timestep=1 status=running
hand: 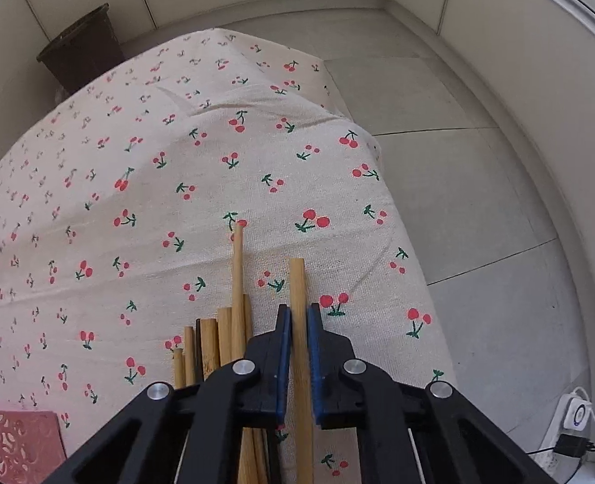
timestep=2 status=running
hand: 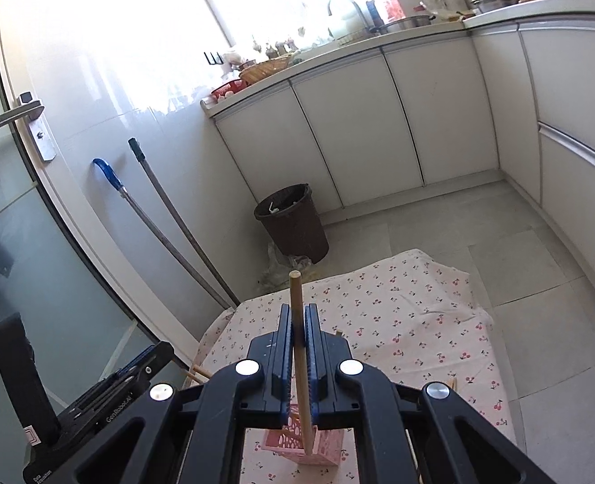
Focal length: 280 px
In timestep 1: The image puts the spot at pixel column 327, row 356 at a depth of 8.7 centimetres.
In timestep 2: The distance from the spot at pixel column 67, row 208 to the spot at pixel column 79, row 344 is 26.4 centimetres.
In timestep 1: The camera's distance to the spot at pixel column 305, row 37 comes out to 66.8 centimetres.
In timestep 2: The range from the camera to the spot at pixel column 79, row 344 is 37.2 centimetres.
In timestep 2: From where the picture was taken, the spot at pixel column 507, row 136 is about 82.3 centimetres away.
